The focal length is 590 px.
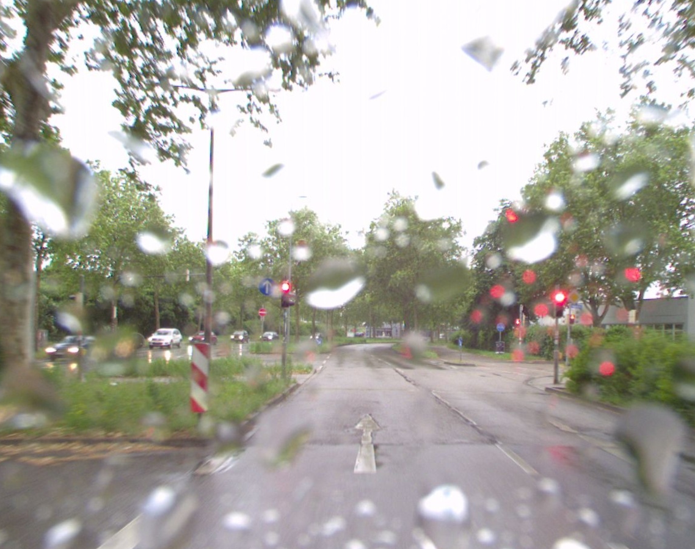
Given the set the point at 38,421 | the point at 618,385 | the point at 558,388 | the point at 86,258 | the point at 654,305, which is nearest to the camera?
the point at 38,421

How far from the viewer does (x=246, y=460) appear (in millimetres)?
7071

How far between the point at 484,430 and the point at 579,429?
178 cm

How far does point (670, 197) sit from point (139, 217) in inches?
1516

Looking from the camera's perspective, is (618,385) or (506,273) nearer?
(618,385)

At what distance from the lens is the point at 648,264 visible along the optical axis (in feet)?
150

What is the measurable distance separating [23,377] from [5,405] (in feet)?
2.08

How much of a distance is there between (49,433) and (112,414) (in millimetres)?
930

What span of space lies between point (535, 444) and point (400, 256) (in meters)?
44.1

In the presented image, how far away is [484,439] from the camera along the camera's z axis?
8.14 m

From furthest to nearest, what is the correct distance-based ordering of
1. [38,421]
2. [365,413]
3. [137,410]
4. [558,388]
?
[558,388]
[365,413]
[137,410]
[38,421]

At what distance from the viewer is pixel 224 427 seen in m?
8.58

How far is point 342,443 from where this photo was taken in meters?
8.03

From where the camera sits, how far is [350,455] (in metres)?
7.19

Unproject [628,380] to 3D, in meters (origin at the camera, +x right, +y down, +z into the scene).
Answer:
(6.40, 2.39, 13.01)

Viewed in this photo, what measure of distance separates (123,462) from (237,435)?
5.19 ft

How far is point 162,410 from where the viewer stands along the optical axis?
9.60m

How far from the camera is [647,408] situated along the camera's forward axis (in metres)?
11.5

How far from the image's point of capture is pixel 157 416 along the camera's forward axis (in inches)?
369

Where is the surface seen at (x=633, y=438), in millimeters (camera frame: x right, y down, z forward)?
(4395, 2493, 8697)

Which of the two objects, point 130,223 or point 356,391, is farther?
point 130,223

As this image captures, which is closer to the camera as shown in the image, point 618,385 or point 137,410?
point 137,410

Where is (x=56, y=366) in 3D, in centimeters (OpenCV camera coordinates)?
(-799, 255, 1651)
